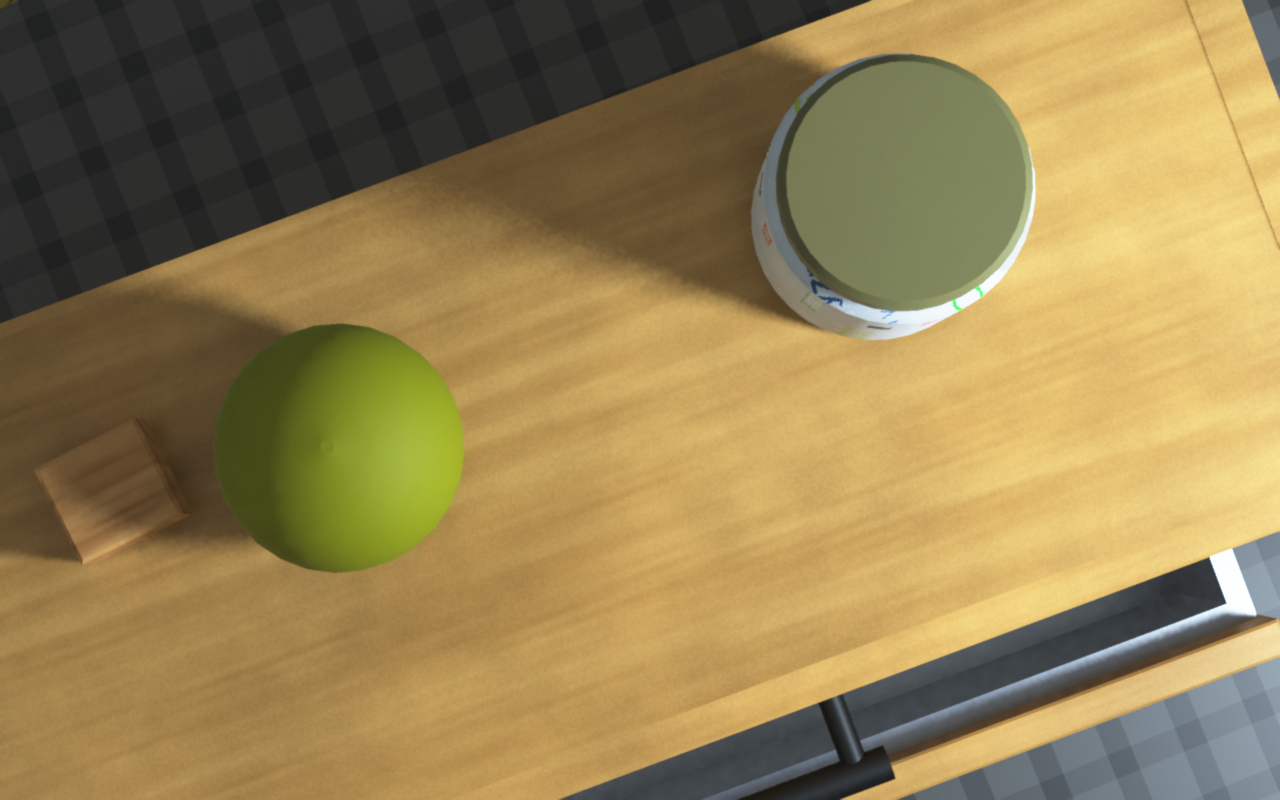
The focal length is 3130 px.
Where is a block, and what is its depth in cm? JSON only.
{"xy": [113, 491], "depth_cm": 85.2}
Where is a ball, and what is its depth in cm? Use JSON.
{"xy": [338, 448], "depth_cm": 80.6}
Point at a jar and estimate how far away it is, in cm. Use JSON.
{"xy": [892, 196], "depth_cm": 76.1}
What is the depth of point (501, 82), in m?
1.194
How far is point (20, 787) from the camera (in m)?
0.870
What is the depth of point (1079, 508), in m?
0.872
